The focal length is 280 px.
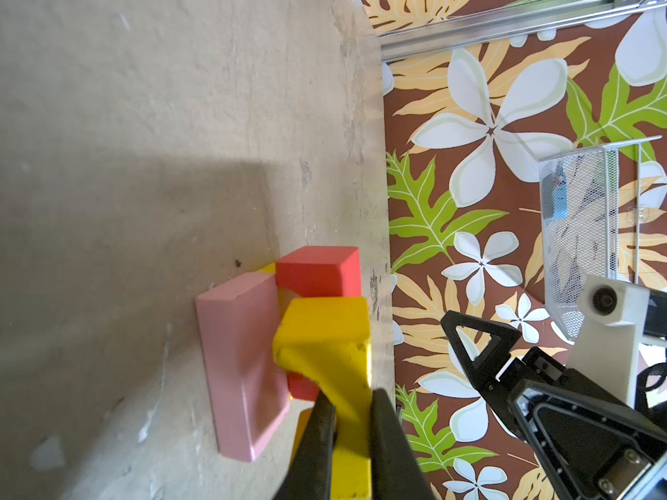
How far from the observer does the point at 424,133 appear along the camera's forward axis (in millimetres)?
530

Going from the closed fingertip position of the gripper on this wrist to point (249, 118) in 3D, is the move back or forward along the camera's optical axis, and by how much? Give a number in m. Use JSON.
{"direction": "forward", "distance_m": 0.034}

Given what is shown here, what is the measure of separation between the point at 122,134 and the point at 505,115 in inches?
22.56

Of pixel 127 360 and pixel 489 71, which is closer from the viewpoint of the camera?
pixel 127 360

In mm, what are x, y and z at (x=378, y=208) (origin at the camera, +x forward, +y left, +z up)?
(414, -69, 59)

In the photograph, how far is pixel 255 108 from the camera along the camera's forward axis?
0.435ft

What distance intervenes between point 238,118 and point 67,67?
60mm

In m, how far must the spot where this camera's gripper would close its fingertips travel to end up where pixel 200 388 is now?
0.053

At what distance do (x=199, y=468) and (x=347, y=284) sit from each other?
80 mm

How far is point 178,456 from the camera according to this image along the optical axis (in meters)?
0.094

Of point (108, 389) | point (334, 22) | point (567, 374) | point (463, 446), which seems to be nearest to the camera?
point (108, 389)

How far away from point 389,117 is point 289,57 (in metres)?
0.432

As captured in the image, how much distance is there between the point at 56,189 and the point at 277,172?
9.5 cm

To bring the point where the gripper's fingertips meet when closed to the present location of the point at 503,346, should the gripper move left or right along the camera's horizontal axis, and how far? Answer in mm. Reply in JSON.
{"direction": "right", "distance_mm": 156}

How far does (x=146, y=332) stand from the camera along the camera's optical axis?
85 mm

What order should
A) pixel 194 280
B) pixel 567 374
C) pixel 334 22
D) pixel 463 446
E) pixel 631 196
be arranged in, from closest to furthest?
pixel 194 280
pixel 567 374
pixel 334 22
pixel 631 196
pixel 463 446

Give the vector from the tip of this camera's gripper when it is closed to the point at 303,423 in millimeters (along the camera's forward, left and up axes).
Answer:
(1, 15, -4)

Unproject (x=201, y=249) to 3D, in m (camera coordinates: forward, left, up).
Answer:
(0.104, 0.046, 0.000)

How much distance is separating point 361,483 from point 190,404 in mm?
61

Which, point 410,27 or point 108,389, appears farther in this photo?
point 410,27

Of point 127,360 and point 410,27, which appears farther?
point 410,27

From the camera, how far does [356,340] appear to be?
0.266 feet

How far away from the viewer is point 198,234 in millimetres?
102

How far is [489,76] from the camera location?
0.474m

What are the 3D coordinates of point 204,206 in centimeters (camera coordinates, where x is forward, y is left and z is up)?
(10.4, 4.6, 1.5)

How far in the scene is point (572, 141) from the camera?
0.449 meters

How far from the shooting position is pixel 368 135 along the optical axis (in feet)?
1.171
